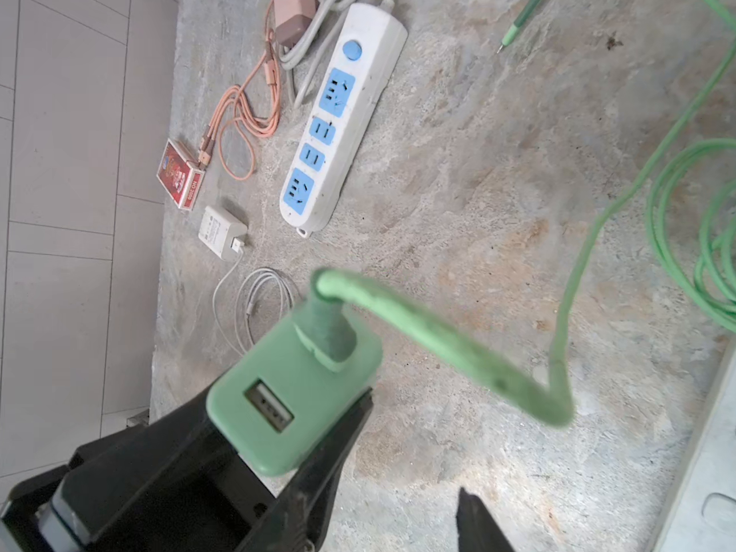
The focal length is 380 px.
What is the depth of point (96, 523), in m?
0.123
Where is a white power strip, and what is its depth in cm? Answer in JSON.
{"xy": [374, 35], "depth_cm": 33.4}
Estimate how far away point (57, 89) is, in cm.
55.5
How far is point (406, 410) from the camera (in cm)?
33.9
